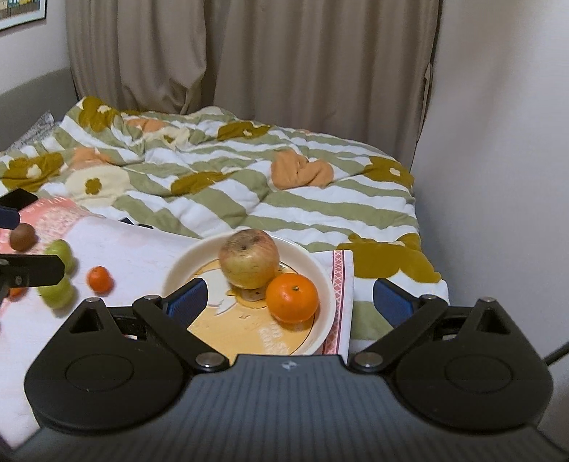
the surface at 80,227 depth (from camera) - 37.5 cm
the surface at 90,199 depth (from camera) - 71.6 cm
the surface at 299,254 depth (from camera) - 34.7 cm
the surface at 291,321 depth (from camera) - 27.7 cm
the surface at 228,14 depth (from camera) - 96.0 cm
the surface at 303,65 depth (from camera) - 113.1 cm
